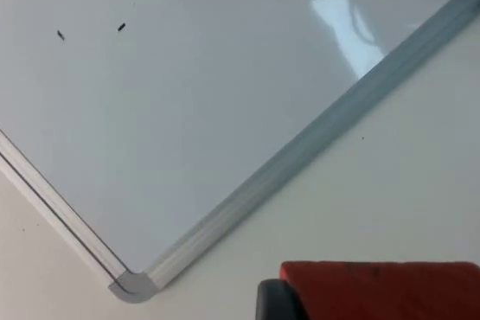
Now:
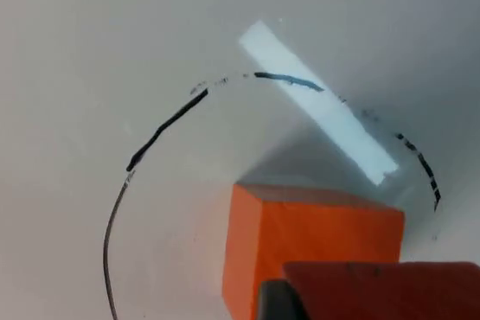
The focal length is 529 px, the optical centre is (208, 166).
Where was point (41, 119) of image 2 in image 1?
out of view
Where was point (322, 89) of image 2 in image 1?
out of view
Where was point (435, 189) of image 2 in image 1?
out of view
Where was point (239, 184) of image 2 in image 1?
out of view
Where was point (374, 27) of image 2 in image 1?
out of view
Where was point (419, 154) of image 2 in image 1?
out of view
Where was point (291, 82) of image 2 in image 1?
out of view
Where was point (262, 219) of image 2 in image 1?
out of view
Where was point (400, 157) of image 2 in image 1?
out of view
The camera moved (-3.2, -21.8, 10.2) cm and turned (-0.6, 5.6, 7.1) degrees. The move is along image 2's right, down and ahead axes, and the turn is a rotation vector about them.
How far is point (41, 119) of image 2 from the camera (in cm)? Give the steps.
Same point in image 1: out of view, so can't triangulate
Estimated depth ≈ 21.0 cm
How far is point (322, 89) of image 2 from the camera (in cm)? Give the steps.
Same point in image 1: out of view, so can't triangulate
Estimated depth ≈ 22.3 cm
